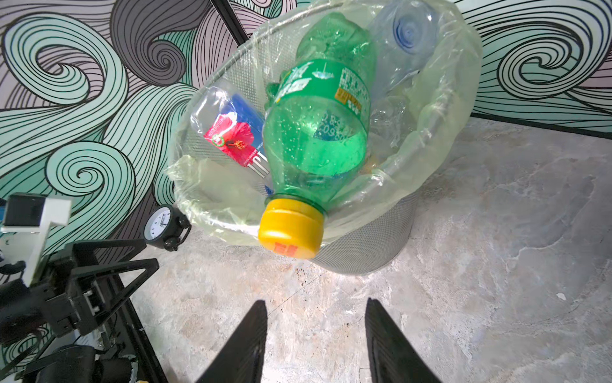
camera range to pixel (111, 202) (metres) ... 0.573
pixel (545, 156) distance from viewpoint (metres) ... 0.351
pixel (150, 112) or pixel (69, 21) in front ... pixel (69, 21)
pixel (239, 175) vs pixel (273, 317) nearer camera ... pixel (239, 175)
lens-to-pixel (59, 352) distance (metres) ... 0.343
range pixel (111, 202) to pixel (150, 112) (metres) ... 0.249
